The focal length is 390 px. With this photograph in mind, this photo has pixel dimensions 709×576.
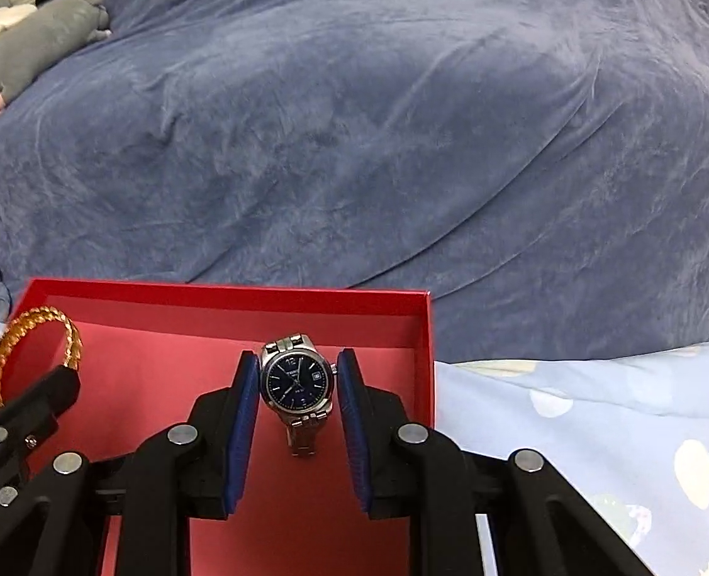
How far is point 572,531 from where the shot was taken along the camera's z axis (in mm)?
54

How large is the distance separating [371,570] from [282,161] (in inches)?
21.87

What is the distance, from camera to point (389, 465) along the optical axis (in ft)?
0.247

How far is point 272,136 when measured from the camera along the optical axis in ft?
1.801

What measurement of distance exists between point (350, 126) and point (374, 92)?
63mm

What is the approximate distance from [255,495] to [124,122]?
642mm

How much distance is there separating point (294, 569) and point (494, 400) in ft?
0.410

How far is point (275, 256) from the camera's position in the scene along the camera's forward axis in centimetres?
67.6

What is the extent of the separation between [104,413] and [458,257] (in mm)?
559

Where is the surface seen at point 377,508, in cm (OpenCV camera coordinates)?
(0.6, 4.4, 6.9)

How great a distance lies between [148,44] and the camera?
1.992 feet

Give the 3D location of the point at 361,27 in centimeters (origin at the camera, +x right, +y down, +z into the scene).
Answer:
(2.5, -40.5, 51.1)

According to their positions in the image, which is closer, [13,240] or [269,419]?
[269,419]

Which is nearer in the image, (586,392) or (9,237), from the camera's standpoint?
(586,392)

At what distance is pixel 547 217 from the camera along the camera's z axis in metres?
0.577

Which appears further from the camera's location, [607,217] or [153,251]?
[153,251]

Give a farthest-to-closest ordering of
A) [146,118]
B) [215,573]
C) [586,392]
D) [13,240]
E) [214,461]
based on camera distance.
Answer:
[13,240] > [146,118] > [586,392] > [215,573] > [214,461]

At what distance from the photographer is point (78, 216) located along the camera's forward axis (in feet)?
2.197

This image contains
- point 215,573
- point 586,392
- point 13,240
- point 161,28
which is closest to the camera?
point 215,573

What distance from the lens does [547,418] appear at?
17.2 cm

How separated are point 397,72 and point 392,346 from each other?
438 mm

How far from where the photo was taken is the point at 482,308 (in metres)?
0.649

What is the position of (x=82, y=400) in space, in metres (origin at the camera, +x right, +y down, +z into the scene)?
(-0.163, 0.074, 0.188)
